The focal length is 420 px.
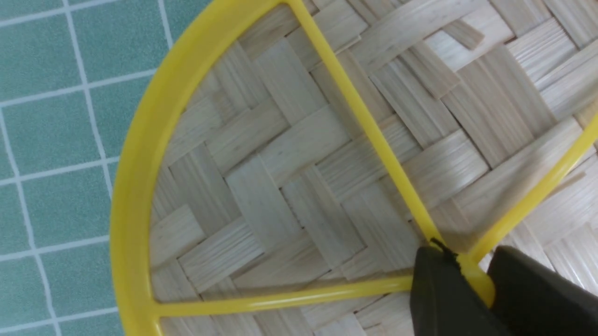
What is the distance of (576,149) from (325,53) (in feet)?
0.274

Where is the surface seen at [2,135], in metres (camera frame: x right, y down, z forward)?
(-0.155, -0.020, 0.219)

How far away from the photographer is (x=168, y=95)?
14.7 cm

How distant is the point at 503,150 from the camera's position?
0.446 feet

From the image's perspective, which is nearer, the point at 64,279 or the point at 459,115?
the point at 459,115

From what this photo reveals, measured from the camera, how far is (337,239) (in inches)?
5.63

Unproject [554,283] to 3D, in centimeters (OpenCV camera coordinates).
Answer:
(5.8, 2.5, 9.7)

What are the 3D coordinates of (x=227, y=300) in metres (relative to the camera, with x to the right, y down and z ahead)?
(-0.026, 0.045, 0.149)

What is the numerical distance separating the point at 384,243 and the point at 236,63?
0.262ft

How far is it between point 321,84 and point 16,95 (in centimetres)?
17.0

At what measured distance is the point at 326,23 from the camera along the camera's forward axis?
0.141 meters

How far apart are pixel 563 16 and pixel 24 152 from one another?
246mm

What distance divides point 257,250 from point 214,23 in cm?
8.0

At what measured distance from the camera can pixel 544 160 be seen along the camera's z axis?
5.25 inches

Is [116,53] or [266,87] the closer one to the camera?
[266,87]

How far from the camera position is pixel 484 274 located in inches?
4.43

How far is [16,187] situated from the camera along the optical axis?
0.728 feet

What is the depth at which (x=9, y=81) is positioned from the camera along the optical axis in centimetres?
21.7

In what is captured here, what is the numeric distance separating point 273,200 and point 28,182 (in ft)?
0.502

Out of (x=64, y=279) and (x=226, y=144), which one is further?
(x=64, y=279)

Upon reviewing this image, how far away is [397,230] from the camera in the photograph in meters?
0.140
